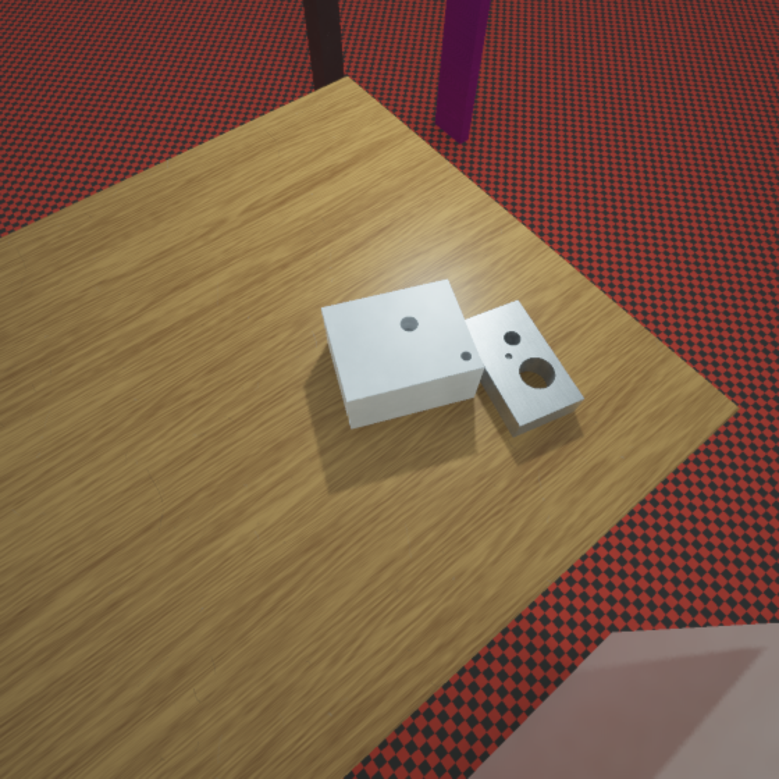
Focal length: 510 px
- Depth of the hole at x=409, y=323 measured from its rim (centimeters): 2
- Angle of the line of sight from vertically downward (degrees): 26
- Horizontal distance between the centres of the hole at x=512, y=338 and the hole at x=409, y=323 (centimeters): 11
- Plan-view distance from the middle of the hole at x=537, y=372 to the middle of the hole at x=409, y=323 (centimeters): 13
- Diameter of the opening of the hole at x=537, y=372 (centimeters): 4
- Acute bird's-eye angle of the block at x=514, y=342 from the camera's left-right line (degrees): 66
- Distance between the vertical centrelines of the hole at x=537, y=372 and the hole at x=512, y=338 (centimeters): 5
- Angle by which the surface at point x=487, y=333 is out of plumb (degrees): 90
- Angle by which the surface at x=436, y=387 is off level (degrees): 90
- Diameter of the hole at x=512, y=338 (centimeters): 2
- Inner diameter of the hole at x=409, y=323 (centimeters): 2
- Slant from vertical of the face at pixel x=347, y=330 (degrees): 90
